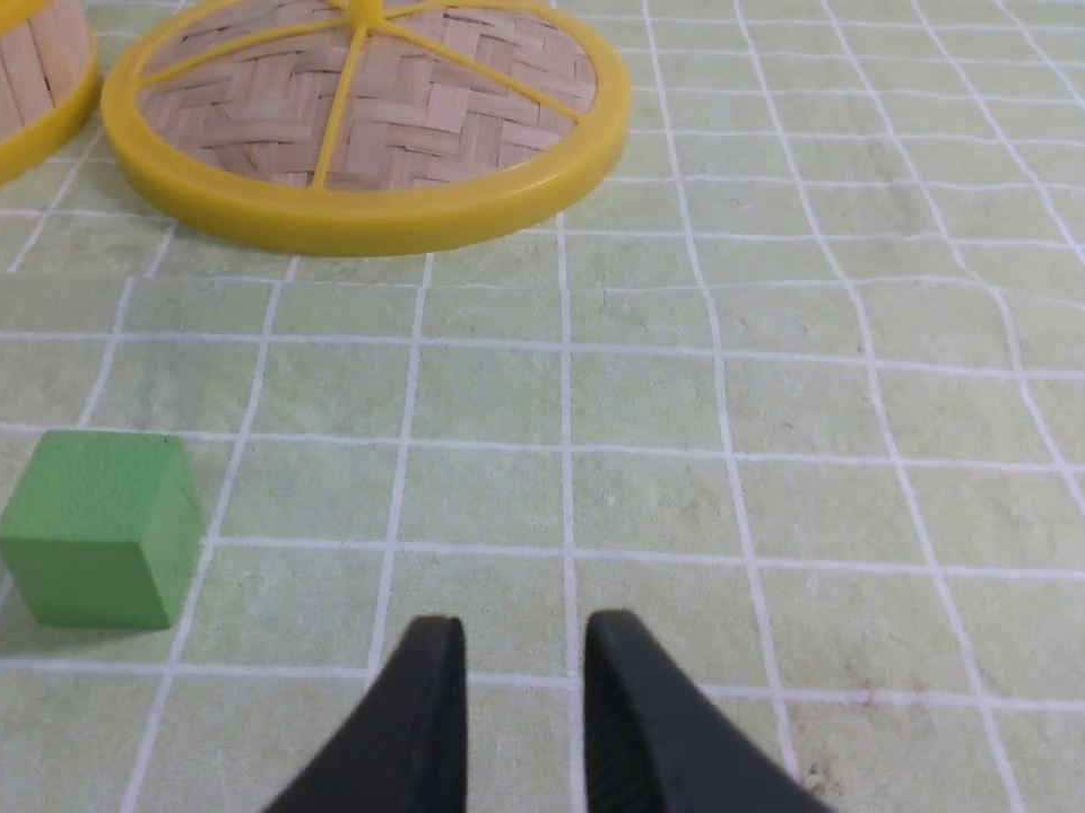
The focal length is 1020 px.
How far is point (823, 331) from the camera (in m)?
0.34
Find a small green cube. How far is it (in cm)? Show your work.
Pixel: (97, 524)
Edges: (94, 627), (104, 431)
Span in the image = sqrt((104 - 94)^2 + (627 - 431)^2) = 196 px
Physical span ≈ 4.8 cm
Depth = focal length * physical span / span in the image = 1020 * 4.8 / 196 = 25.0 cm
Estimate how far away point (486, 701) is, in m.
0.24
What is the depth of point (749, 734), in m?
0.24
